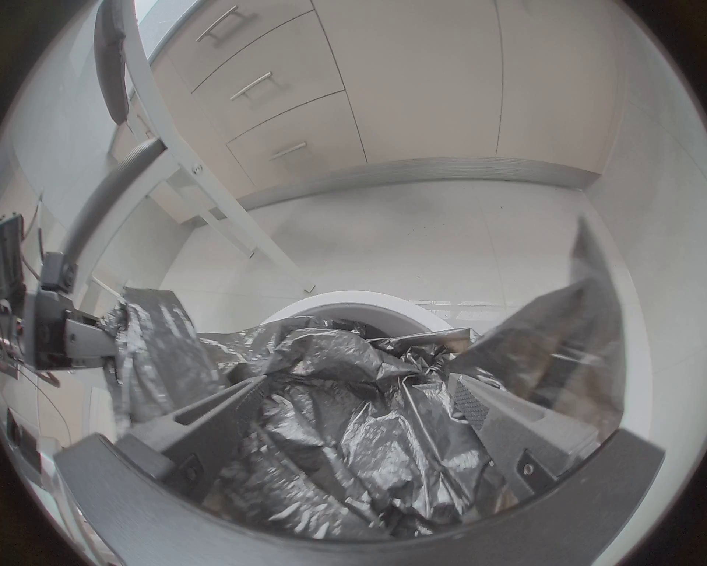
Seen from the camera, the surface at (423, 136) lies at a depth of forty-two centimetres.
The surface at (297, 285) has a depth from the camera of fifty-one centimetres.
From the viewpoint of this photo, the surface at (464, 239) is forty-three centimetres away.
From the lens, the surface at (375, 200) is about sixty centimetres away.
